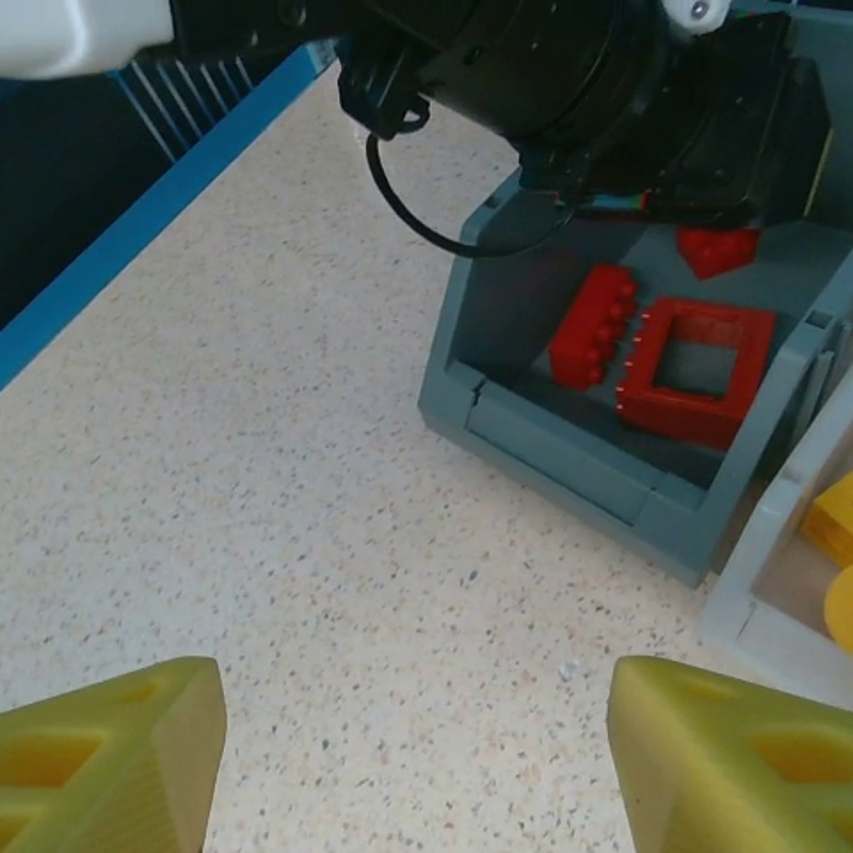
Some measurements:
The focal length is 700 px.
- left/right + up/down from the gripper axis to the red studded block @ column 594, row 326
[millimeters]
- You'd move 96 millimeters to the right and 38 millimeters down.
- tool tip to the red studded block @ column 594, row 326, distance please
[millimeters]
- Approximately 300 millimeters.
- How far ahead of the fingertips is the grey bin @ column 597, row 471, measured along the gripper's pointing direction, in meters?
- 0.189 meters or so.
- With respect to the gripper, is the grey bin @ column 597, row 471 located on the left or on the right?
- From what I can see, right.
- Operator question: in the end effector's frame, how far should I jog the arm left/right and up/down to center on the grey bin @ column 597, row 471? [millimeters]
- To center the grey bin @ column 597, row 471 on the tool axis, the gripper moves 79 millimeters to the right and 72 millimeters down.
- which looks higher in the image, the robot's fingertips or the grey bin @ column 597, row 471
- In the image, the grey bin @ column 597, row 471 appears higher than the robot's fingertips.
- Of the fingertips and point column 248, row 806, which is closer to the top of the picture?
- The fingertips are closer to the top edge than point column 248, row 806.
